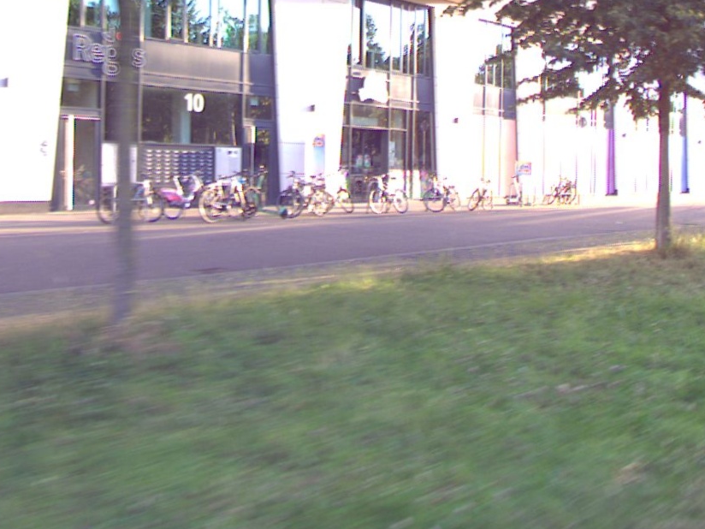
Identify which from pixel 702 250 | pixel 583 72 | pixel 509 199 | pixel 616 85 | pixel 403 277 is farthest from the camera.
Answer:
pixel 509 199

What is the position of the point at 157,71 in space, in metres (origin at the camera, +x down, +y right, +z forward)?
(-4.87, -5.13, 21.68)

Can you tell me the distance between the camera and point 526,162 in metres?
31.0

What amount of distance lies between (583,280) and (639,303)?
2202 mm

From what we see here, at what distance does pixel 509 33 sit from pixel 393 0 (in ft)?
68.8

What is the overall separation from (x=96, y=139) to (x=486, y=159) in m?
18.1

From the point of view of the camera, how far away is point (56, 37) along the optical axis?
19133mm

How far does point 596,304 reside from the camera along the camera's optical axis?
8391 millimetres

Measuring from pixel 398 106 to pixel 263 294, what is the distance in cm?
2337

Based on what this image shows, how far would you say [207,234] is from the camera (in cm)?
1567

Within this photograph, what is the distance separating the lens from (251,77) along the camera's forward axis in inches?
954

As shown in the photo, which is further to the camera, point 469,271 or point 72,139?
point 72,139

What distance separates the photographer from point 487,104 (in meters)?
34.1

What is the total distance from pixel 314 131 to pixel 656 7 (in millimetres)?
14156

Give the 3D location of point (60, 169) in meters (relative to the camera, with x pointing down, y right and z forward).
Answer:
(-2.40, -7.77, 21.81)

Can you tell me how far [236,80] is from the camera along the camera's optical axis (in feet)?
78.1

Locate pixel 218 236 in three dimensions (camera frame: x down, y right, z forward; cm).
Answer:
(-49, -246, 1544)

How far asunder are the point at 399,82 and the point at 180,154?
1006cm

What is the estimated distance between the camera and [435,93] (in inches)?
1232

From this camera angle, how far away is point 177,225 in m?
17.2

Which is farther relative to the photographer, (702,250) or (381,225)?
(381,225)

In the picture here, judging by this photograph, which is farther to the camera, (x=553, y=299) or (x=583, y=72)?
(x=583, y=72)

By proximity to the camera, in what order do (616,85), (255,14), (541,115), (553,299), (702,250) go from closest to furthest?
(553,299)
(702,250)
(616,85)
(255,14)
(541,115)
